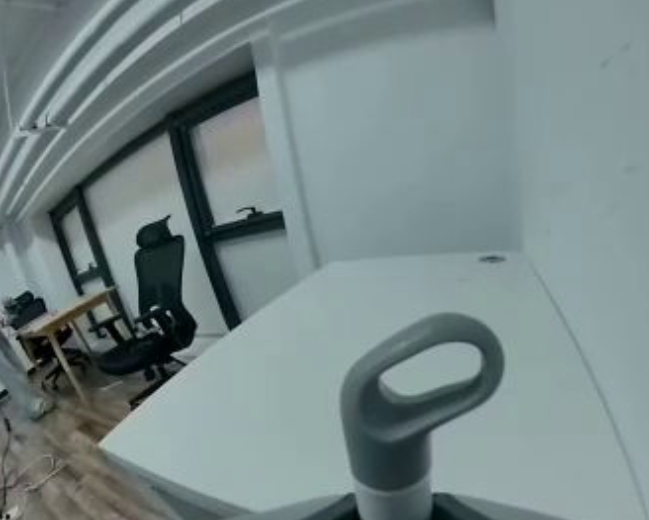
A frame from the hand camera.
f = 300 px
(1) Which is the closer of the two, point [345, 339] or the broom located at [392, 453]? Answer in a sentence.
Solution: Of the broom located at [392, 453] and point [345, 339], the one nearer the lens is the broom located at [392, 453].
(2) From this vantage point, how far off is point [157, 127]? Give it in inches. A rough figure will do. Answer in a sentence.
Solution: The camera's distance to point [157, 127] comes out to 87in.
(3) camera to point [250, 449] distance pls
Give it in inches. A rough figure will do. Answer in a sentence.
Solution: The range from the camera to point [250, 449] is 11in.
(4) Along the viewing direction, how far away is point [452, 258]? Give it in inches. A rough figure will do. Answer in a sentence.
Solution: The image puts point [452, 258] at a depth of 32in.
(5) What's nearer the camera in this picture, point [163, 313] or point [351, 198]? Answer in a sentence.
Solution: For point [163, 313] versus point [351, 198], closer to the camera is point [351, 198].
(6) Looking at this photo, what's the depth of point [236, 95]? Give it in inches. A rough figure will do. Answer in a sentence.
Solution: In camera coordinates, point [236, 95] has a depth of 72in.
